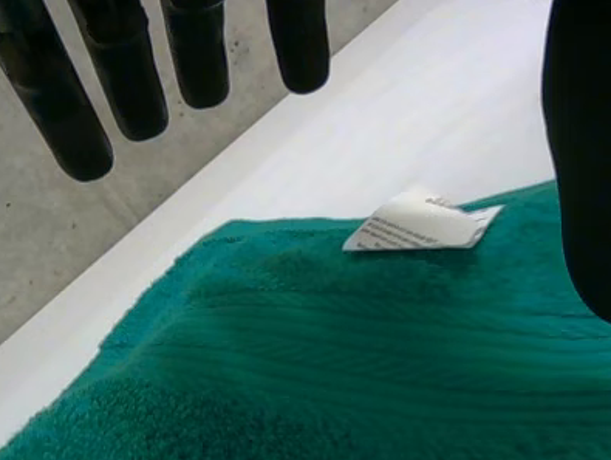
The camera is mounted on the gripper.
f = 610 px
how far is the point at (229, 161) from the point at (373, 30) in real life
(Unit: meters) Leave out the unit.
0.261
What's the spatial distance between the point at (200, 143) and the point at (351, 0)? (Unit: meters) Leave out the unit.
0.281
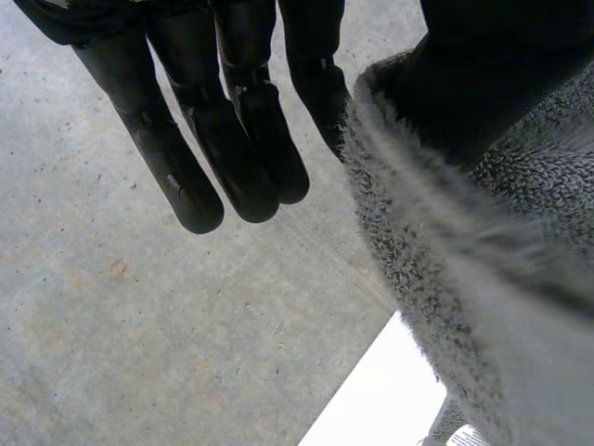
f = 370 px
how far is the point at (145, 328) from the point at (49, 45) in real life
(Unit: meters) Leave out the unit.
0.524
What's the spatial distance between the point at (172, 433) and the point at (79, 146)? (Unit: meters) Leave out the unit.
0.497
